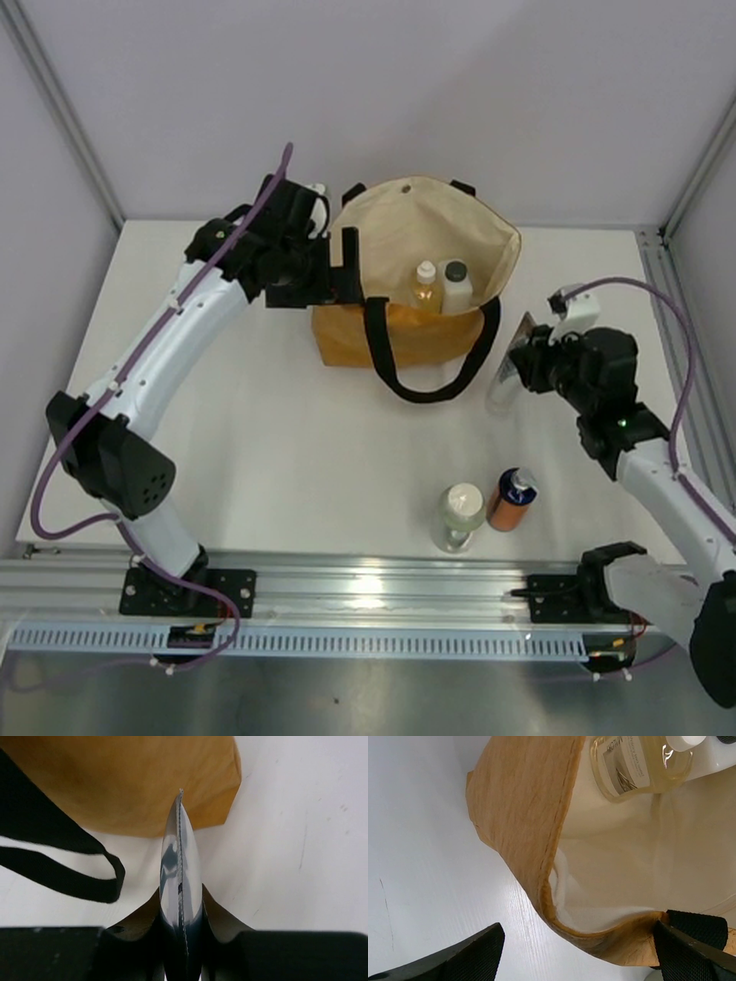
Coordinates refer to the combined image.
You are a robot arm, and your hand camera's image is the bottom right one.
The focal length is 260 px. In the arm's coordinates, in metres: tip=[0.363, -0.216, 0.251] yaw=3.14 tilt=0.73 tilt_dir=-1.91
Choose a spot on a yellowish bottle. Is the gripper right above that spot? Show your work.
Yellowish bottle: pixel (638, 765)
Where the gripper would land: (528, 879)
Offset right in the image ≈ 0.103 m
Offset up in the image ≈ 0.128 m
Image right, in the arm's axes = (cos(yaw), sin(yaw)) = (cos(3.14), sin(3.14)) = (-1.000, 0.002)
Image up, in the arm's axes = (-sin(yaw), cos(yaw)) = (-0.002, -1.000)
Move = offset right × image right + offset up × image up = 0.103 × (-1.000, 0.002) + 0.128 × (-0.002, -1.000) = (-0.103, -0.128) m
Goal = tip + move = (0.363, -0.216) + (-0.103, -0.128) = (0.260, -0.344) m
Distance to move = √((-0.103)² + (-0.128)²) = 0.164 m
Lined up (within 0.02 m)? 0.164 ≥ 0.02, so no
